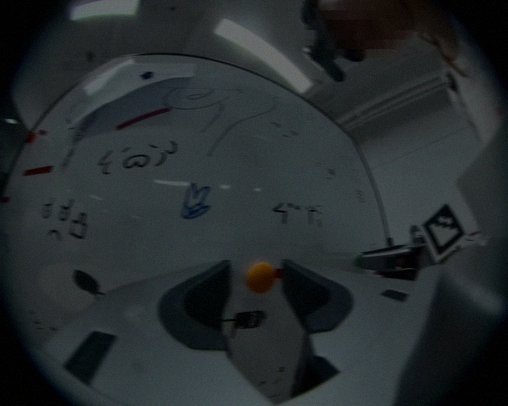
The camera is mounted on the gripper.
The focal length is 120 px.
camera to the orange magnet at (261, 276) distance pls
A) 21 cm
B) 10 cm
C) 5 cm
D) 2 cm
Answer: B)
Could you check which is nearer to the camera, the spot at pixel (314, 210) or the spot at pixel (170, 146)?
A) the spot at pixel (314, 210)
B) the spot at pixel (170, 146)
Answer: B)
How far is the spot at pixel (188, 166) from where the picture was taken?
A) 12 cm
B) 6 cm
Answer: A)
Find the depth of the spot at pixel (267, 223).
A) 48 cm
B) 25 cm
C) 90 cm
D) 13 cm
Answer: D)
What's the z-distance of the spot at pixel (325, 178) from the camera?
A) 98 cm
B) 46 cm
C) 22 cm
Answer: C)
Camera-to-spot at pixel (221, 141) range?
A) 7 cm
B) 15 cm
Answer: B)
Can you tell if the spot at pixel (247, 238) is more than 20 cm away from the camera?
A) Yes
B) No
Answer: B)
